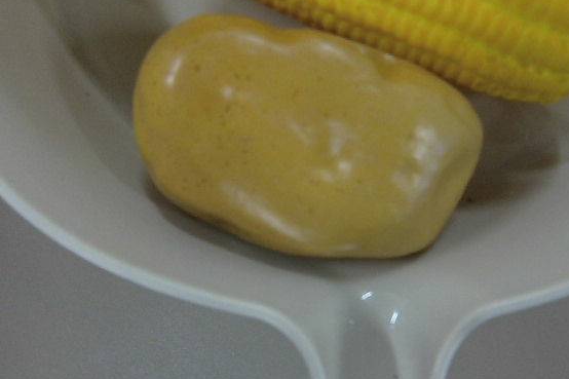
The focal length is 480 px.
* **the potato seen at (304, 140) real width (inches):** 2.1
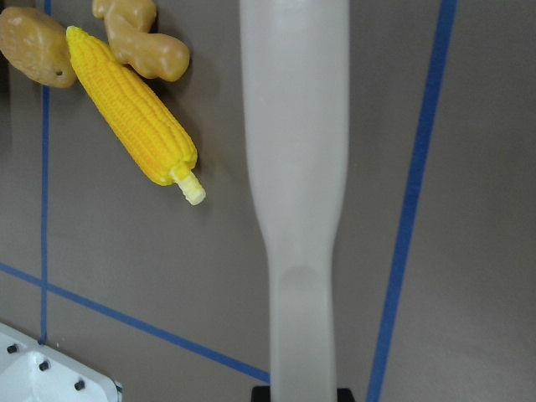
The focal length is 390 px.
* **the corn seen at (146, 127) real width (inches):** 1.9
